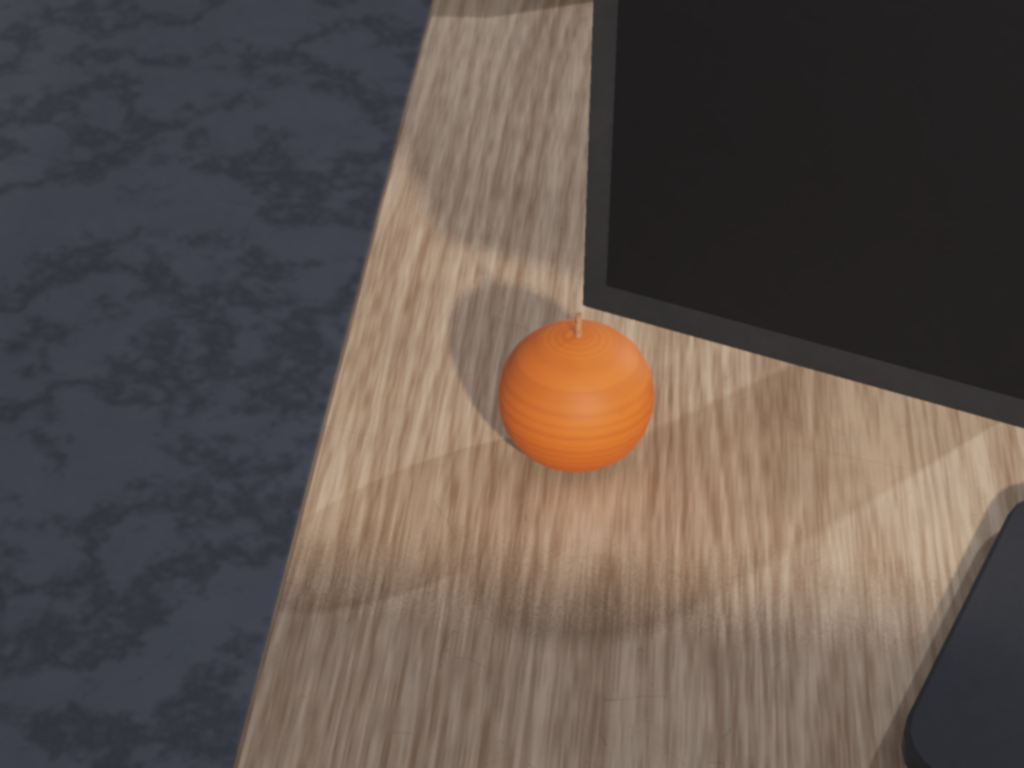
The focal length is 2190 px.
the surface at <995, 285> depth (from camera) (meters): 0.686
distance from camera to the surface at <825, 360> (meters): 0.731
the surface at <760, 275> camera depth (meters): 0.724
the surface at <1001, 547> camera depth (meters): 0.791
depth to the surface at <547, 333> (meters): 0.823
est. distance the surface at <995, 285> to the surface at <787, 297> (meters): 0.071
the surface at <787, 297> range from camera (meters): 0.724
viewer distance to the surface at <704, 243> (meters): 0.727
